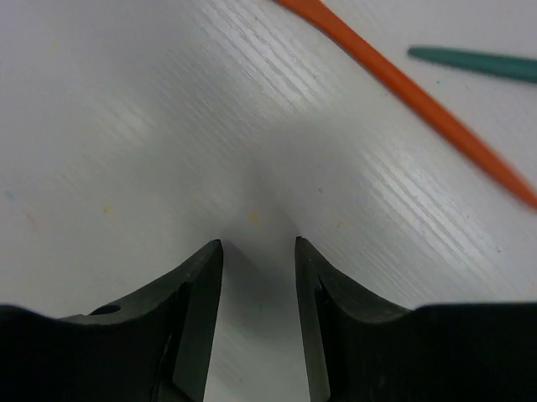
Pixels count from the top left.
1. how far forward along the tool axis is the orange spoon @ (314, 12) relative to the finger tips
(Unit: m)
0.053 meters
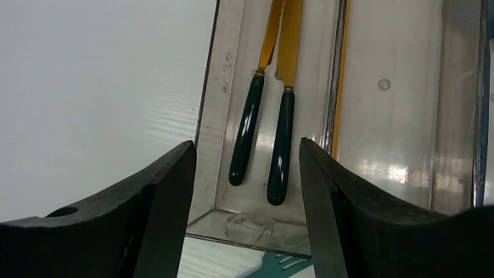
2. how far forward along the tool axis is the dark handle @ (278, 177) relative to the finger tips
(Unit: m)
0.031 meters
